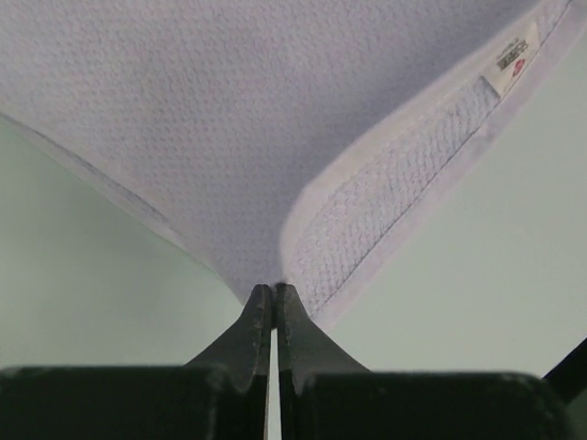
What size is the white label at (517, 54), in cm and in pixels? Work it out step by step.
Physical size ≈ 3.4 cm
Opposite edges: (492, 86), (537, 30)
Size in pixels = √((537 - 492)² + (86 - 30)²) = 72 px
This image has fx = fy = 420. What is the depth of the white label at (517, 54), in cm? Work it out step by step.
Distance = focal length × physical size / size in pixels = 420 × 3.4 / 72 = 19.8 cm
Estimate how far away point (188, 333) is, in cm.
23.2
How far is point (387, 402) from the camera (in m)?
0.033
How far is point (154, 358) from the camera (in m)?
0.234
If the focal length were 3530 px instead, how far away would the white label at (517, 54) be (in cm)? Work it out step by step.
Distance = focal length × physical size / size in pixels = 3530 × 3.4 / 72 = 166.7 cm
